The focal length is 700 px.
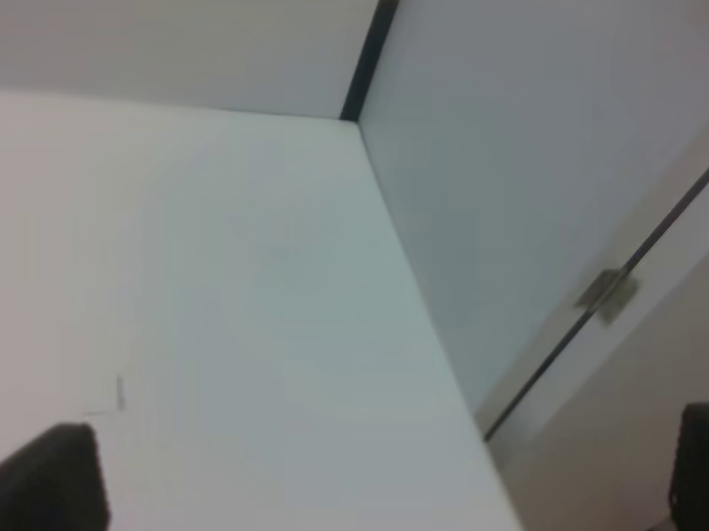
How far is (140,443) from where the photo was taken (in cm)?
51.3

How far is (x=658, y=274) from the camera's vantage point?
42.7cm

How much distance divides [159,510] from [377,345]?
236 millimetres

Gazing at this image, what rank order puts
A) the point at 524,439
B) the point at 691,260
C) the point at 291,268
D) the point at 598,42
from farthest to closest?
the point at 291,268, the point at 524,439, the point at 598,42, the point at 691,260

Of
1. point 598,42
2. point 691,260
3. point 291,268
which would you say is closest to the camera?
point 691,260

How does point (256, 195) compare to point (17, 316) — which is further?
point (256, 195)

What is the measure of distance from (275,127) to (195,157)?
116mm

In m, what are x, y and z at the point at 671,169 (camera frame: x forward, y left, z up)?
(0.416, -0.186, 0.057)

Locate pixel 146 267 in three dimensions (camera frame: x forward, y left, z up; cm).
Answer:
(62.5, 18.4, -0.2)

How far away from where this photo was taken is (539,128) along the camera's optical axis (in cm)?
53.0

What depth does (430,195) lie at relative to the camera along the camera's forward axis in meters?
0.69

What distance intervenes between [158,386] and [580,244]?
33.2 cm

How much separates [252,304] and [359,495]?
196mm

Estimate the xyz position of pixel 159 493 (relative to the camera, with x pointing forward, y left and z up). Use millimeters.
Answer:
(492, 135, -158)

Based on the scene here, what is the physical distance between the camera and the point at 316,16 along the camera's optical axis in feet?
2.46

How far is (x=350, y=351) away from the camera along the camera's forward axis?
623 mm

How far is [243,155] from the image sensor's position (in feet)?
2.51

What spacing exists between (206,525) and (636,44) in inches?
16.63

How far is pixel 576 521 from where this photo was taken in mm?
689

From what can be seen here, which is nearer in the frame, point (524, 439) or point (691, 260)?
point (691, 260)

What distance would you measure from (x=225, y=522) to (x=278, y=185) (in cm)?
37.0

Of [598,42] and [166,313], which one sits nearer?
[598,42]

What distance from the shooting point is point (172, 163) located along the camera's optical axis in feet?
2.38
